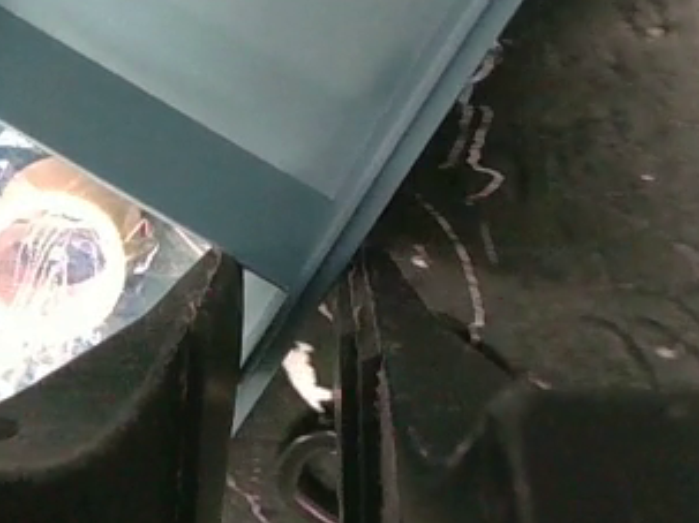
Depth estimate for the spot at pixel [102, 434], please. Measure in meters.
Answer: 0.070 m
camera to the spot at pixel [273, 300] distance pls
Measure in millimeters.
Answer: 160 mm
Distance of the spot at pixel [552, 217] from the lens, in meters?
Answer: 0.148 m
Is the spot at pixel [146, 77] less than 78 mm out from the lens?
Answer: no
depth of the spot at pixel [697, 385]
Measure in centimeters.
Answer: 16.0 cm
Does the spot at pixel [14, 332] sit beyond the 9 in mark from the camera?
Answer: no
